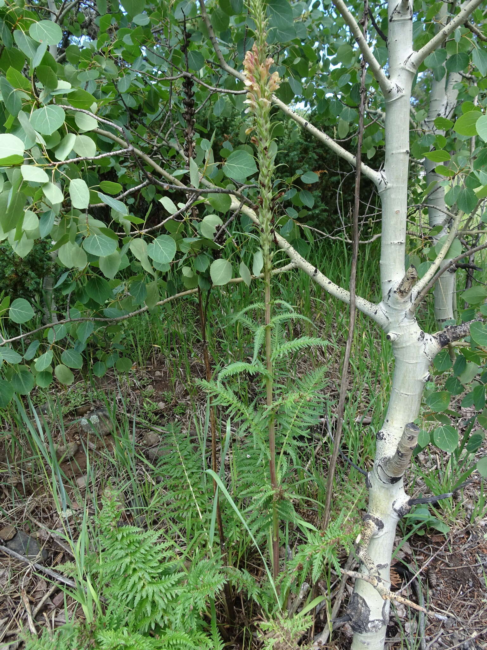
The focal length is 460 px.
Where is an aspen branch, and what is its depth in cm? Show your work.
Pixel: (278, 238)
Edges: (93, 129), (387, 321)
Apparent span = √((387 - 93)² + (321 - 129)²) = 351 px
True span ≈ 63.4 cm
Distance = focal length × true span / apparent span = 460 × 63.4 / 351 = 83.1 cm
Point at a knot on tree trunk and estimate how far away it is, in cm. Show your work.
Pixel: (400, 456)
Edges: (384, 483), (416, 426)
Apparent span = √((416 - 384)² + (483 - 426)²) = 65 px
True span ≈ 9.9 cm
Distance = focal length × true span / apparent span = 460 × 9.9 / 65 = 70.1 cm
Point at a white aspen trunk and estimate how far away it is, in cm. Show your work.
Pixel: (438, 194)
Edges: (440, 321), (443, 6)
Apparent span = √((443 - 440)² + (321 - 6)²) = 315 px
True span ≈ 90.7 cm
Distance = focal length × true span / apparent span = 460 × 90.7 / 315 = 132.5 cm
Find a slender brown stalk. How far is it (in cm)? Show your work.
Pixel: (213, 450)
Edges: (198, 288), (229, 621)
Apparent span = √((229 - 198)² + (621 - 288)²) = 334 px
True span ≈ 54.3 cm
Distance = focal length × true span / apparent span = 460 × 54.3 / 334 = 74.8 cm
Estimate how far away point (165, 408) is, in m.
1.267
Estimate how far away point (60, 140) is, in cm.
58.5
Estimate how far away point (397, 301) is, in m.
0.745
